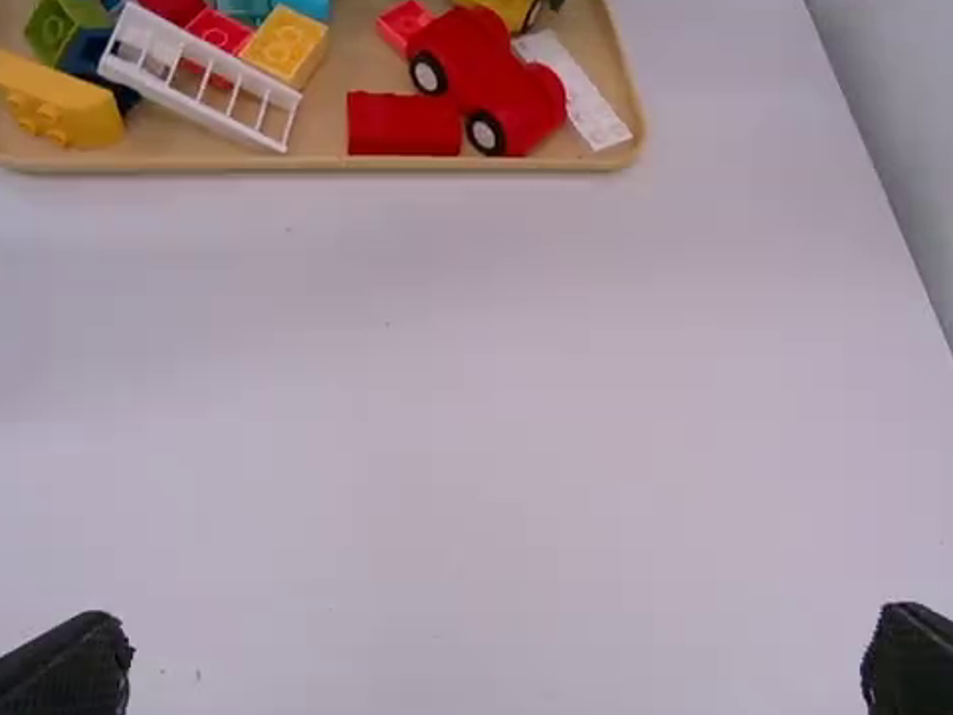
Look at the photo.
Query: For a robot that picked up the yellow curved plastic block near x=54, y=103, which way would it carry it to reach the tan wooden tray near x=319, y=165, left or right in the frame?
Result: Right.
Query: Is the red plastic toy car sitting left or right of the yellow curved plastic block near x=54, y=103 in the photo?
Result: Right.
